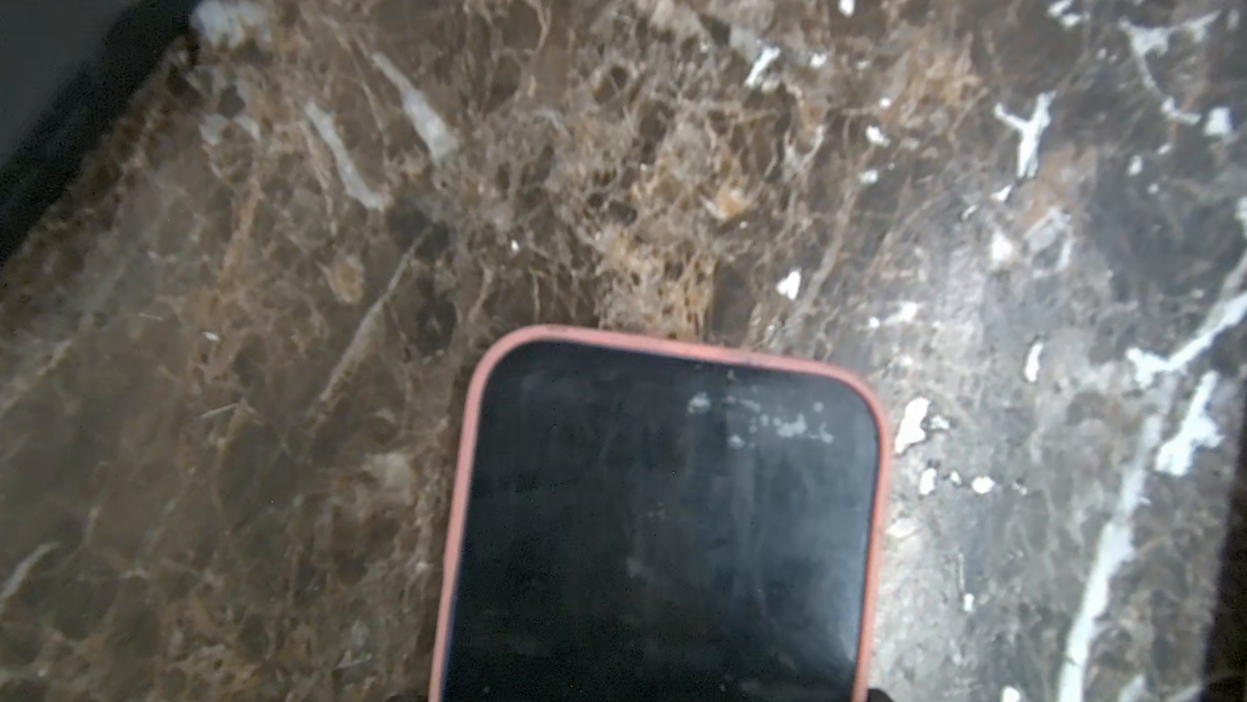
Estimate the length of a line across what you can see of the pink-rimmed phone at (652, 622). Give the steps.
True size ≈ 7.8 cm
Endpoints: (441, 601), (871, 644)
Apparent size = √((871 − 441)² + (644 − 601)²) = 432 px
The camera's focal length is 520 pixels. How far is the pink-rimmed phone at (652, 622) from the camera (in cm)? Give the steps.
Distance from the camera = focal length × true size ÷ apparent size = 520 × 7.8 ÷ 432 = 9.4 cm
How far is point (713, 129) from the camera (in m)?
0.099
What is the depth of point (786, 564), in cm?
9.2
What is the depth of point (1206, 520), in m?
0.098
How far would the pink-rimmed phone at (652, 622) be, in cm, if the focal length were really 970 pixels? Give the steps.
Distance from the camera = focal length × true size ÷ apparent size = 970 × 7.8 ÷ 432 = 17.5 cm
